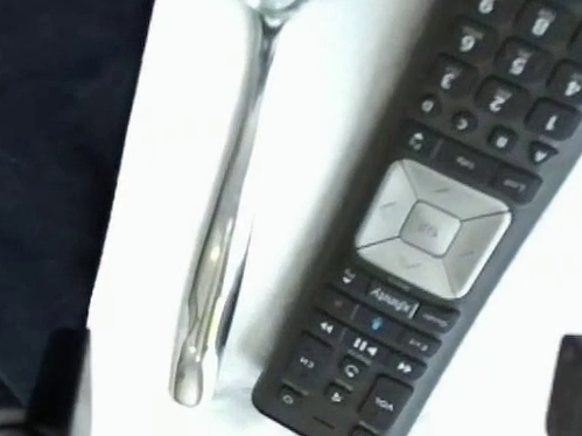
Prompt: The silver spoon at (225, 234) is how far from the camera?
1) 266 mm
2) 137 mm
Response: 1

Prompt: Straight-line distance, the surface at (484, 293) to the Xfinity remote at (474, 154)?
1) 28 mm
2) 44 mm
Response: 2

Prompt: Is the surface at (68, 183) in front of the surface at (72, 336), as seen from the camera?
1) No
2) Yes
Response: 1

